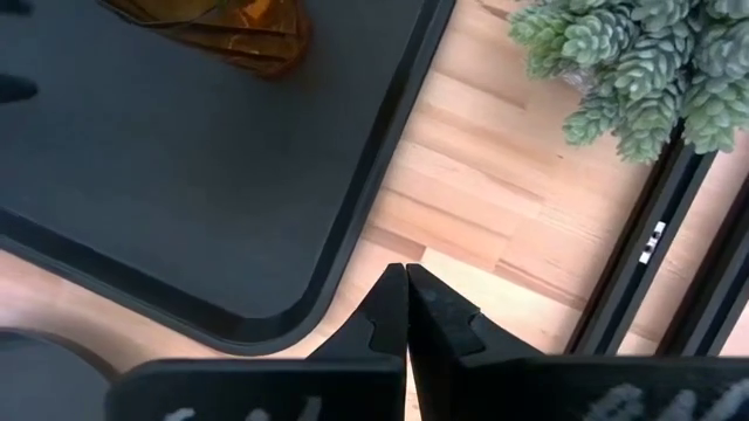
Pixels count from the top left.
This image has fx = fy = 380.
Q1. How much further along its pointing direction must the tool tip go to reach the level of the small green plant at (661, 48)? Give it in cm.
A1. Approx. 6.3 centimeters.

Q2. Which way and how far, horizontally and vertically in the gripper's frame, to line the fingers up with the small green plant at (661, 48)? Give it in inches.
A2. Move the gripper 4.0 inches right and 2.5 inches up.

